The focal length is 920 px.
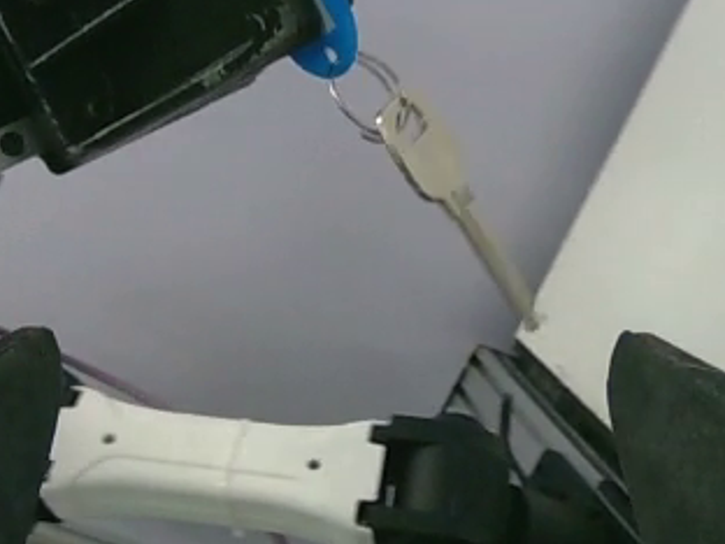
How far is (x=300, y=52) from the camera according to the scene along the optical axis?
0.560 ft

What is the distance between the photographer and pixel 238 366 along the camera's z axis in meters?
0.79

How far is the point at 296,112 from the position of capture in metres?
0.75

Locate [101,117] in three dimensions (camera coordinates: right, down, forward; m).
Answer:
(-0.062, -0.037, 0.215)

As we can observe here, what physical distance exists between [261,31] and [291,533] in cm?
39.1

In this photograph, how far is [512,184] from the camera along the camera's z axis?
0.80 m

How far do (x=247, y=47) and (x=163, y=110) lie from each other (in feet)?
0.12

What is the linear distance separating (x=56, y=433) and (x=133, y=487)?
5.3 cm

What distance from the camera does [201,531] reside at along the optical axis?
0.80 metres

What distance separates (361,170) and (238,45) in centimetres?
59.9

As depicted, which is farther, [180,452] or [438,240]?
[438,240]

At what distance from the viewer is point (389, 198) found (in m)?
0.78

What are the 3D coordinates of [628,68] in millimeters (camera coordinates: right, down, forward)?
(232, -178, 794)

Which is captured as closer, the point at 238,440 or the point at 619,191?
the point at 238,440

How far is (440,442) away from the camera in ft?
1.65

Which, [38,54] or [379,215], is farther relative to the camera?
[379,215]

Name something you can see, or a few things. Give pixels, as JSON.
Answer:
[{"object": "single silver key", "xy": [451, 205]}, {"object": "thin metal ring", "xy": [361, 108]}]

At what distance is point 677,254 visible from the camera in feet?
1.98
